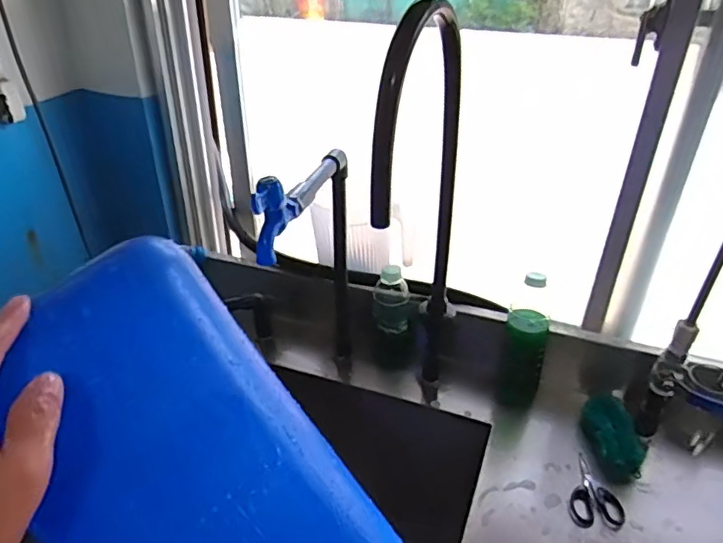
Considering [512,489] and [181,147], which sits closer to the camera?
[512,489]

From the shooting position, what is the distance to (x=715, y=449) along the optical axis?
0.806m

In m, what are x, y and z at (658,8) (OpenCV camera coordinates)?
(0.362, -0.320, 0.680)

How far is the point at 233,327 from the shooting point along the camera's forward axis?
39.2 cm

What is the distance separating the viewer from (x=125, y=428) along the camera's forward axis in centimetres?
32.2

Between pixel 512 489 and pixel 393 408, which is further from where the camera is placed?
pixel 393 408

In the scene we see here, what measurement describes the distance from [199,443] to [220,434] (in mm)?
14

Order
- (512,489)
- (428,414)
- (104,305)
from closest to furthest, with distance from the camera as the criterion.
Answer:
(104,305) → (512,489) → (428,414)

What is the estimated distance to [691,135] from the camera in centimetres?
74.2

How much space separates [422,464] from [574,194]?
0.492m

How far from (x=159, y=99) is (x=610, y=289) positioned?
80.6cm

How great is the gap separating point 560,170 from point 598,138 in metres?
0.080

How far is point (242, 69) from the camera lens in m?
0.971

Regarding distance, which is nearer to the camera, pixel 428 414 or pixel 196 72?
pixel 428 414

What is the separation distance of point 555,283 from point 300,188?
500 millimetres

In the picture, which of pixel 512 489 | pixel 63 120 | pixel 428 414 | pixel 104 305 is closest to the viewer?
pixel 104 305

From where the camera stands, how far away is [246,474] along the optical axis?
352mm

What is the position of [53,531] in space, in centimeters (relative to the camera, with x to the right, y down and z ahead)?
(-17.8, 15.0, 31.9)

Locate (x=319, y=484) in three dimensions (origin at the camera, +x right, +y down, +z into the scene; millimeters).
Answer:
(-29, 147, 381)

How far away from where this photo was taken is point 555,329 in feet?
2.739

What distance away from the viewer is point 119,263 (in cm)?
34.6

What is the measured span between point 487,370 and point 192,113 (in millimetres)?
695

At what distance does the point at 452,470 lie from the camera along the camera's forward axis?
872 mm
